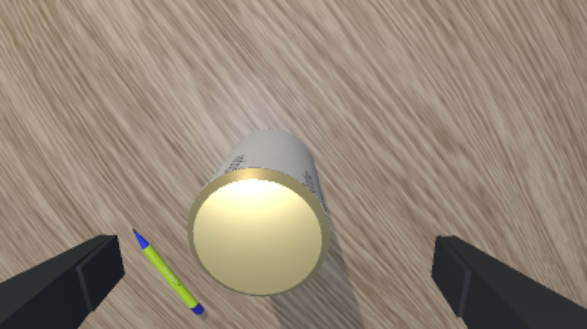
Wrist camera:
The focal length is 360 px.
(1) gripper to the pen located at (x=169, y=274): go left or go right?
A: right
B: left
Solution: B: left
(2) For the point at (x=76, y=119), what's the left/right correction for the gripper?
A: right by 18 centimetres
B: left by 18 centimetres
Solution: B: left by 18 centimetres
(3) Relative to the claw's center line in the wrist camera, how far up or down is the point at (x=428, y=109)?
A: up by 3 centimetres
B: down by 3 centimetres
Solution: A: up by 3 centimetres
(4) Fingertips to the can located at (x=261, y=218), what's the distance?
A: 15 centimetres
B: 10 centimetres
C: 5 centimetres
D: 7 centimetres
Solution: C: 5 centimetres
